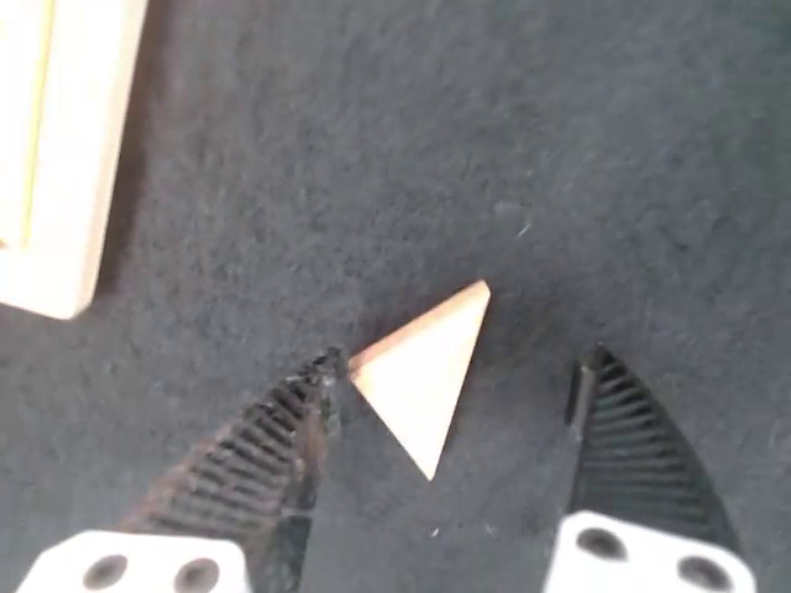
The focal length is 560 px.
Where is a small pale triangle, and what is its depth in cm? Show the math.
Pixel: (420, 378)
Opposite edges: (362, 350), (463, 382)
Size in pixels = √((463 − 362)² + (382 − 350)²) = 106 px
Actual size ≈ 2.3 cm
Distance = focal length × actual size ÷ size in pixels = 560 × 2.3 ÷ 106 = 12.2 cm
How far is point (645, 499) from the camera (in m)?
0.081
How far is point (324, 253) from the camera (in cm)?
11.7
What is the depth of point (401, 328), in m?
0.124
